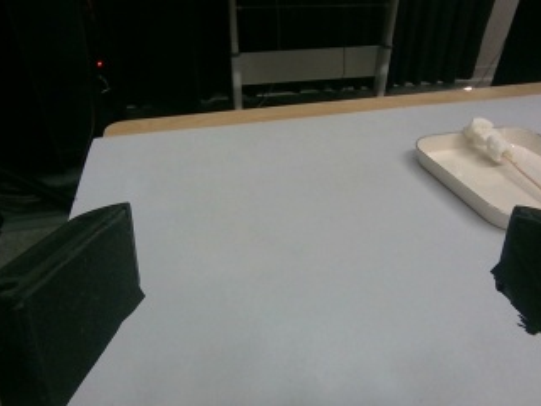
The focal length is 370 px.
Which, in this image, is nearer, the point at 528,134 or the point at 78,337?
the point at 78,337

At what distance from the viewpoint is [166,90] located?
1.755 m

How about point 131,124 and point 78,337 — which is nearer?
point 78,337

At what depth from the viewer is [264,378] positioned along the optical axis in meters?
0.194

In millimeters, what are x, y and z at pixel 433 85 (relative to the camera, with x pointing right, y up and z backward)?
(1019, 733, -2249)

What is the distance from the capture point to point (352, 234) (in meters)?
0.288

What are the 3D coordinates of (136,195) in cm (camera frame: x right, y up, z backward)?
(-12.2, 0.7, -33.7)

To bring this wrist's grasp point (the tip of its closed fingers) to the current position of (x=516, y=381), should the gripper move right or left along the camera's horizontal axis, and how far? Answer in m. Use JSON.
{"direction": "right", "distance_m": 0.117}

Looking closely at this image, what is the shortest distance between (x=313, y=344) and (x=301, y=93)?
2.030 meters

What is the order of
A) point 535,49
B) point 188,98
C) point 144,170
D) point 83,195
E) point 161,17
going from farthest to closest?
point 188,98
point 161,17
point 535,49
point 144,170
point 83,195

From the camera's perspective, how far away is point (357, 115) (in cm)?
48.5

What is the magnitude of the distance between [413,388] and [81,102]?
1367 millimetres

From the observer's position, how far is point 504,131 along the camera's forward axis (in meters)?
0.406

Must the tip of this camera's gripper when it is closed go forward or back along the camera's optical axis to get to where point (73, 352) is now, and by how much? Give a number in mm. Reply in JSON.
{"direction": "back", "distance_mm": 46}

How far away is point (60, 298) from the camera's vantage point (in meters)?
0.063

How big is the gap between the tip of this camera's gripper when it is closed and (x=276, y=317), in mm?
129

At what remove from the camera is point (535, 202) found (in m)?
0.317

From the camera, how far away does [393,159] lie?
384mm

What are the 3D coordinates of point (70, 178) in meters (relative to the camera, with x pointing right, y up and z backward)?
(-0.740, 0.091, -1.376)

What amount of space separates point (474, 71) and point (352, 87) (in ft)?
2.964

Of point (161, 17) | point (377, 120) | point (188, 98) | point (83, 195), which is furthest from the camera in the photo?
point (188, 98)

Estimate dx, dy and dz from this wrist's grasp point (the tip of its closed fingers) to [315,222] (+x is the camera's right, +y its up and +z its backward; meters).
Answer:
(0.024, -0.008, -0.188)

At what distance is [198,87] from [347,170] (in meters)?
1.498

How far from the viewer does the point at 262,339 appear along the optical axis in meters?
0.213

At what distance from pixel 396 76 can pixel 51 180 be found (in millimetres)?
1876

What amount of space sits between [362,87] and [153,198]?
6.261 ft

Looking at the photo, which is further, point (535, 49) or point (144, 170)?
point (535, 49)
